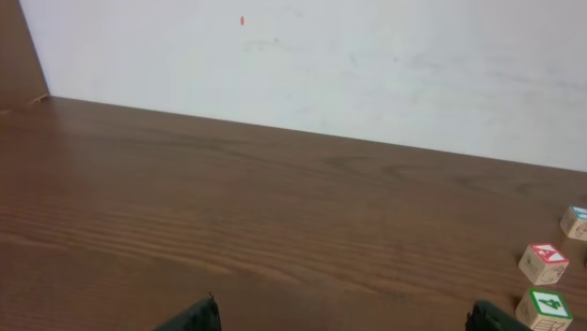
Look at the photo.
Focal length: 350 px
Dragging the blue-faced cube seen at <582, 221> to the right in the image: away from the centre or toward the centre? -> Away from the centre.
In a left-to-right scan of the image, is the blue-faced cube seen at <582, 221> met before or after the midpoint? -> After.
